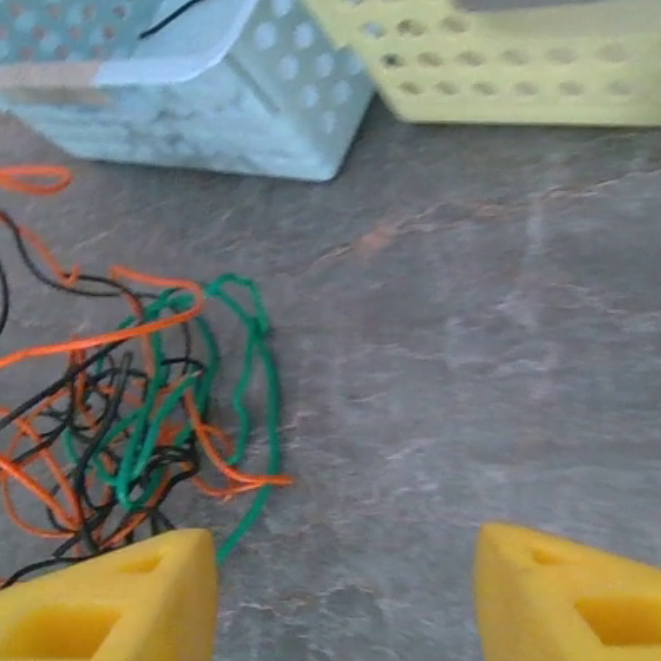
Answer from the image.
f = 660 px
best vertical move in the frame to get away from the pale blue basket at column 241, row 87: down
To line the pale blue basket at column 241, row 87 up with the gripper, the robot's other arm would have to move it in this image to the right.
